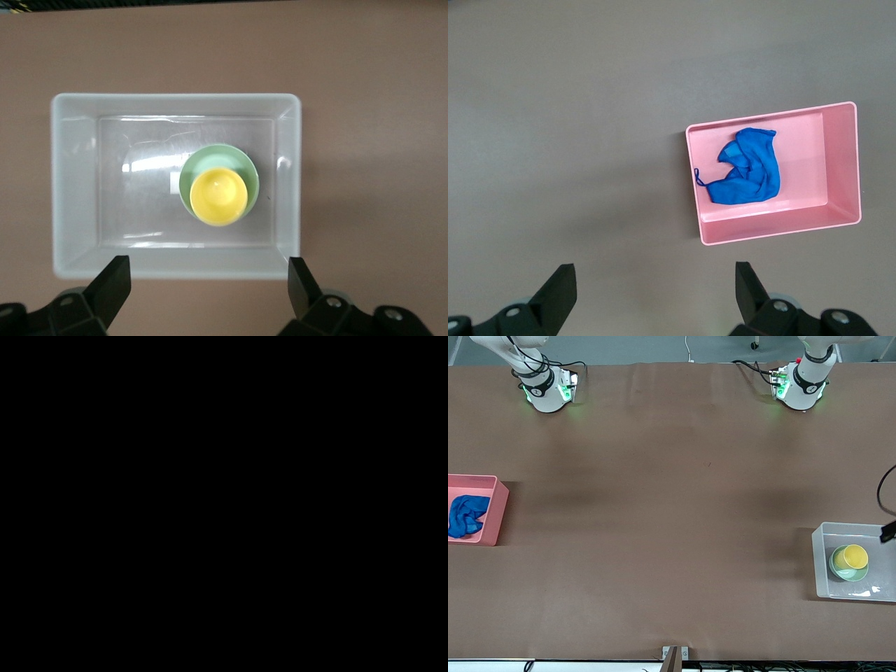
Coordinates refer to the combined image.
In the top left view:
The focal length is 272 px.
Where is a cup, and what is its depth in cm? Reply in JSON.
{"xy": [218, 196], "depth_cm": 36.7}
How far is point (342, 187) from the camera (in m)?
0.45
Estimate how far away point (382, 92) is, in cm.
44.8
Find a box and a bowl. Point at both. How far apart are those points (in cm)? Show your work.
Box: pixel (176, 100), depth ≈ 36.8 cm
Bowl: pixel (204, 158), depth ≈ 41.7 cm
Offset across the image ≈ 8.4 cm
Depth offset = 41.7 - 36.8 = 4.9 cm
Total distance = √(offset across the image² + depth offset²) = √(8.4² + 4.9²) = 9.7 cm
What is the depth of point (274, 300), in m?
0.46
